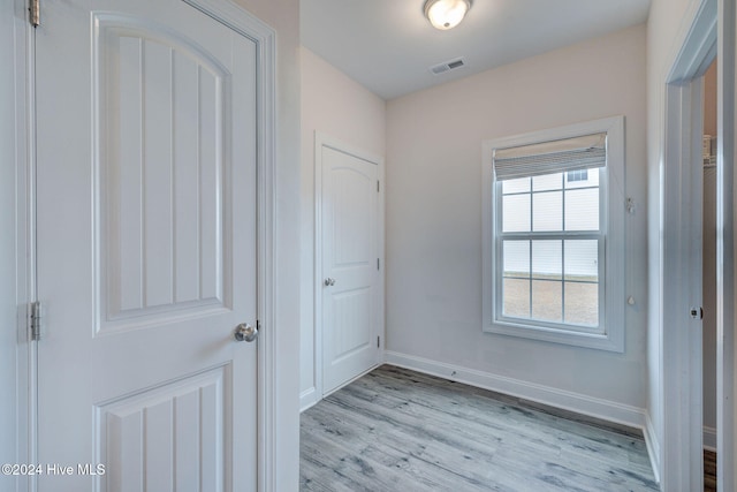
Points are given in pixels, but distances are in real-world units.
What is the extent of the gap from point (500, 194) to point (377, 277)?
133cm

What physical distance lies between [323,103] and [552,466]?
2.80 m

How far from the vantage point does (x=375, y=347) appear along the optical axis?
3.21 m

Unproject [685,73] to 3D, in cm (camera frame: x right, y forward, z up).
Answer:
(139, 145, 76)

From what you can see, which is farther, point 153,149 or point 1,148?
point 153,149

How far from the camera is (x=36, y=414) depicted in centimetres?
79

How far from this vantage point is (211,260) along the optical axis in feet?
3.70

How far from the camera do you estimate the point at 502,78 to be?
8.64ft

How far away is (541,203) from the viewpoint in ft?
8.37

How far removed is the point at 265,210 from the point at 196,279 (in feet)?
1.15

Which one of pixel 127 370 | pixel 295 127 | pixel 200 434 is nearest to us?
pixel 127 370

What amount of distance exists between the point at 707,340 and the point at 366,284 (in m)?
2.30

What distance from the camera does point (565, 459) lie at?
6.08ft

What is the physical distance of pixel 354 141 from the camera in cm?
289

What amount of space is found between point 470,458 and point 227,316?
5.21 feet

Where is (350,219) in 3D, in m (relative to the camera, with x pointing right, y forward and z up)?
(-0.16, 2.88, 0.23)

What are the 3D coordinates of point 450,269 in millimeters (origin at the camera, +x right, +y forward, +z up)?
(722, 2896, -202)

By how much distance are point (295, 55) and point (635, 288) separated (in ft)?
8.06

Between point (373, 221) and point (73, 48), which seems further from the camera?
point (373, 221)

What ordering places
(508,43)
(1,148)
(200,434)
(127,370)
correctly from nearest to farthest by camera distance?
(1,148) → (127,370) → (200,434) → (508,43)

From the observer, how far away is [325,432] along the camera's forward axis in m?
2.11

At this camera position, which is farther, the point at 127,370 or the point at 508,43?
the point at 508,43

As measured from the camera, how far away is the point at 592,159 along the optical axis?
229 centimetres
